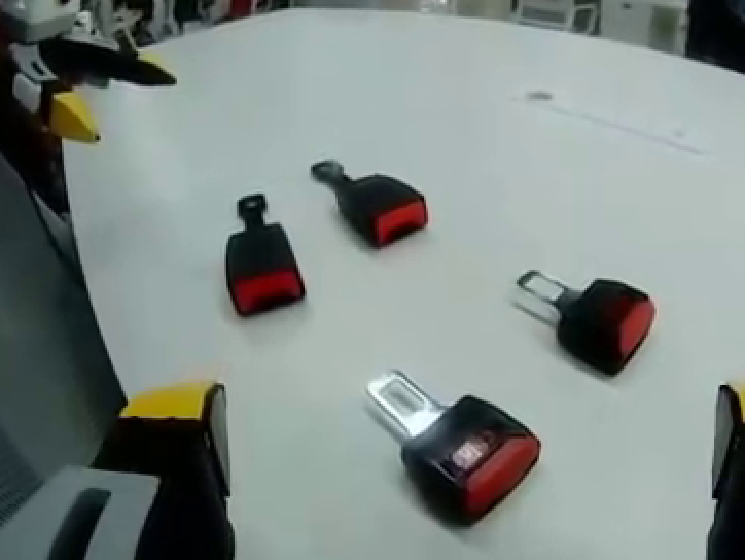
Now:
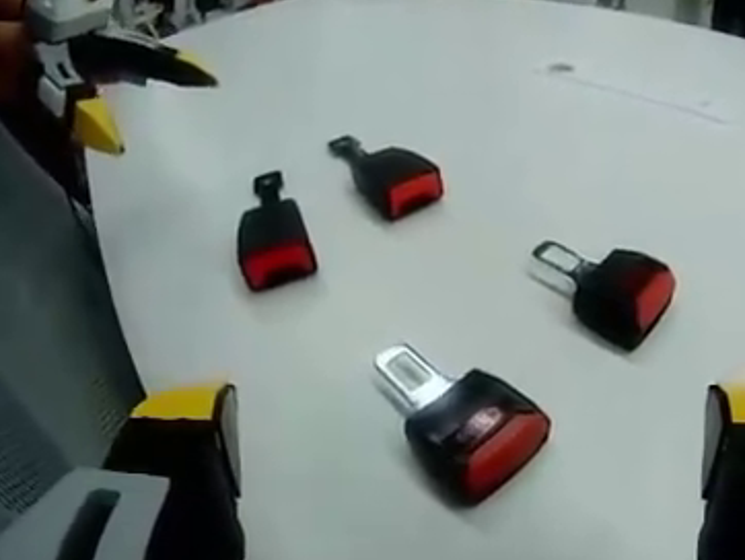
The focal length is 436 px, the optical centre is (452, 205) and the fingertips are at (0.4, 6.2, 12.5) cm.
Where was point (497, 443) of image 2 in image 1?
[492, 466]
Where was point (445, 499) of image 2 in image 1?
[441, 520]
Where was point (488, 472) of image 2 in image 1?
[484, 494]
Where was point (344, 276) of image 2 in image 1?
[332, 303]
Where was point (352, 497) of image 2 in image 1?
[351, 520]
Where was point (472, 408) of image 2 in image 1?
[466, 433]
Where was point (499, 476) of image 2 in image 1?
[493, 498]
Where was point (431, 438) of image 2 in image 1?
[429, 462]
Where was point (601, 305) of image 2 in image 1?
[585, 333]
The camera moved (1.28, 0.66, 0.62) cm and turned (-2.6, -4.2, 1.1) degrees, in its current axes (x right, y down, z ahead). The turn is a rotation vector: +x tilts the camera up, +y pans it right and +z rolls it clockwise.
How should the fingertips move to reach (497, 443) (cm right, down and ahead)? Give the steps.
Same point in image 1: (492, 466)
Lens distortion: large, but it has little effect on this depth
Without the rotation = (492, 466) rotated by (2.6, 4.2, -1.1) degrees = (528, 441)
Parallax in x = 528 − 497 = 31 px
Pixels from centre = 528 − 452 = 76 px
Depth = (focal length × move right − pixels from centre × move ahead) ÷ parallax = (436 × 1.28 − 76 × 0.62) ÷ 31 = (558.08 − 47.12) ÷ 31 = 510.96 ÷ 31 = 16.5 cm
Right of the camera ≈ 1.9 cm
Down from the camera ≈ 10.1 cm
From the fingertips = (right, down, depth) − fingertips = (1.9, 10.1, 16.5) − (0.4, 6.2, 12.5) = (1.5, 3.9, 4.0) cm
If I closed now, would that point be between the fingertips? no
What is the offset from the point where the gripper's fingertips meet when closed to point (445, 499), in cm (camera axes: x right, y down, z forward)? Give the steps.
Same point in image 1: (441, 520)
Lens distortion: large, but it has little effect on this depth
Without the rotation = (441, 520) rotated by (2.6, 4.2, -1.1) degrees = (479, 491)
Parallax in x = 479 − 445 = 34 px
Pixels from centre = 479 − 452 = 27 px
Depth = (focal length × move right − pixels from centre × move ahead) ÷ parallax = (436 × 1.28 − 27 × 0.62) ÷ 34 = (558.08 − 16.74) ÷ 34 = 541.34 ÷ 34 = 15.9 cm
Right of the camera ≈ -0.3 cm
Down from the camera ≈ 12.8 cm
From the fingertips = (right, down, depth) − fingertips = (-0.3, 12.8, 15.9) − (0.4, 6.2, 12.5) = (-0.7, 6.6, 3.4) cm
If I closed now, would that point be between the fingertips? no
